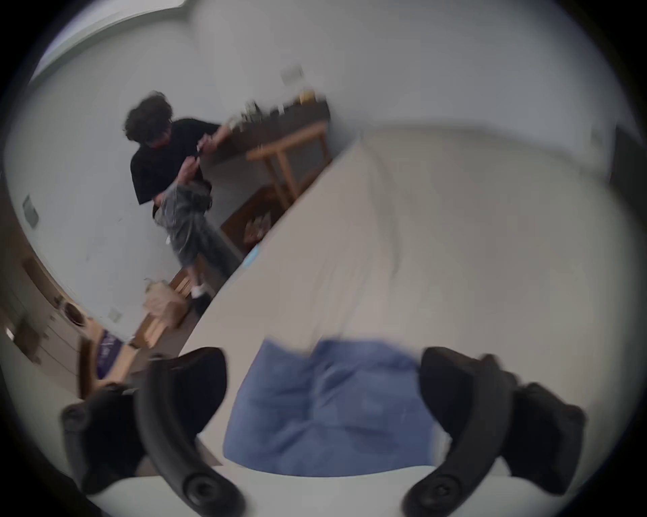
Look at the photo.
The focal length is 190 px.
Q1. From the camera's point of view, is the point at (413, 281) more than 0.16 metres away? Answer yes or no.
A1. Yes.

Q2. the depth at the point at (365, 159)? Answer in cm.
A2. I'd say 70.2 centimetres.

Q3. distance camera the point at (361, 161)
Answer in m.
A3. The depth is 0.691 metres.

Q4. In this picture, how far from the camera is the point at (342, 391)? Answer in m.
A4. Estimated at 0.199 metres.

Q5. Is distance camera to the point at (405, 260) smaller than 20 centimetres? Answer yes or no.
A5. No.

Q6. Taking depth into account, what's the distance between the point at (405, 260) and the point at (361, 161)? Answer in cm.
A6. It's about 53.5 centimetres.

